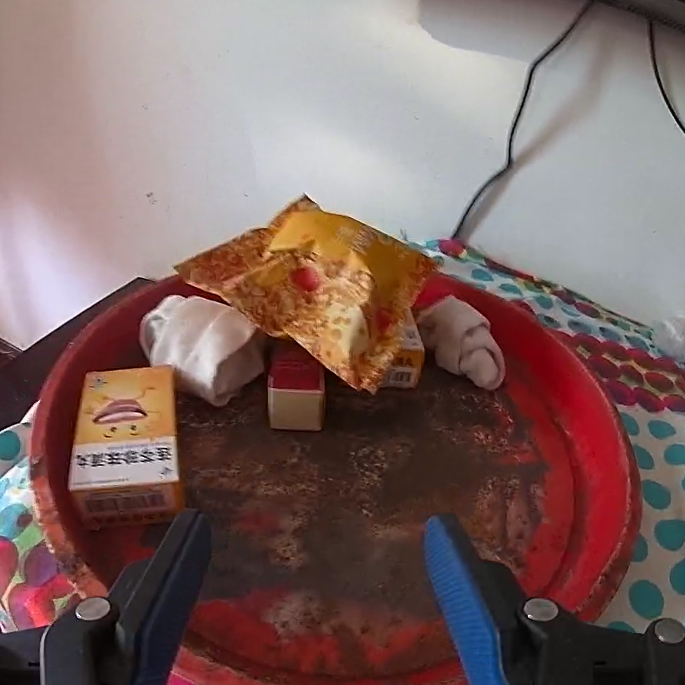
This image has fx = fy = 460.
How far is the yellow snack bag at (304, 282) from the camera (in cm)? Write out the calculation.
Real size ≈ 8.1 cm
Opposite edges: (271, 336), (346, 216)
Apparent size = √((346 − 271)² + (336 − 216)²) = 142 px
Depth = focal length × real size ÷ apparent size = 460 × 8.1 ÷ 142 = 26.2 cm
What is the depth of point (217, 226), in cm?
60.0
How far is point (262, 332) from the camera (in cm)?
26.9
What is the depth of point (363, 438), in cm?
25.7
